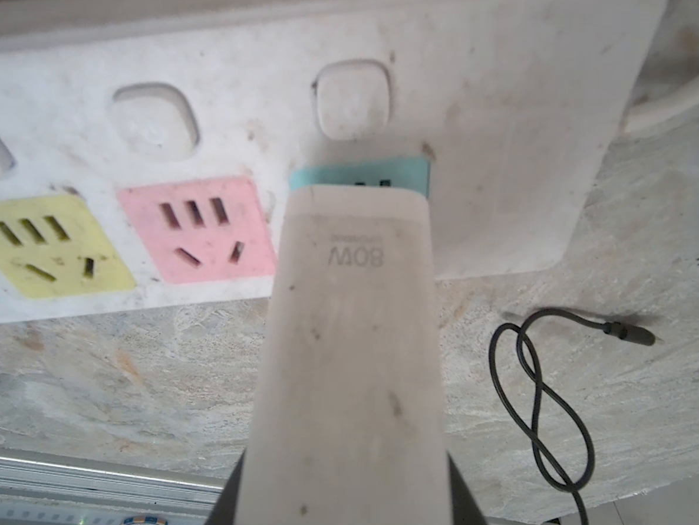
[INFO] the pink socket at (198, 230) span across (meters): 0.037
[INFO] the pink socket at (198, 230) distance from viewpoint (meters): 0.114
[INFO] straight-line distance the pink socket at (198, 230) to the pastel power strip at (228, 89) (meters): 0.044
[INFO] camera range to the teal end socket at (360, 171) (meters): 0.102
